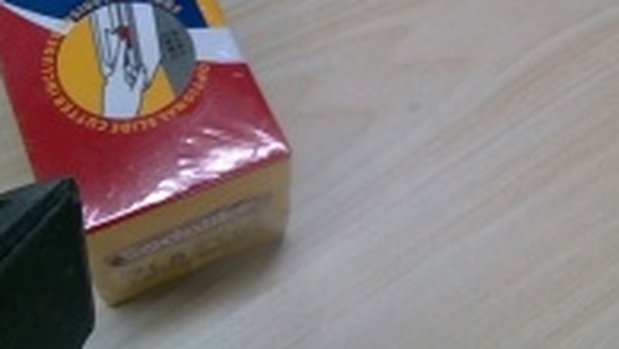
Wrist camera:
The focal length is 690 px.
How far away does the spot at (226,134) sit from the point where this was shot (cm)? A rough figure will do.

That's 15 centimetres.

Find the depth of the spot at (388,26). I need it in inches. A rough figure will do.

Close to 9 inches.

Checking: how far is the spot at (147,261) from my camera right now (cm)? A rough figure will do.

Roughly 17 centimetres.

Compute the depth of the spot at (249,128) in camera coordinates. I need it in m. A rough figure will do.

About 0.15 metres from the camera.

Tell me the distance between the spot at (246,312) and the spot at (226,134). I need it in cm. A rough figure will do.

approx 6 centimetres

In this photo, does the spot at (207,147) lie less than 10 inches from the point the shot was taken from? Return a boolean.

true

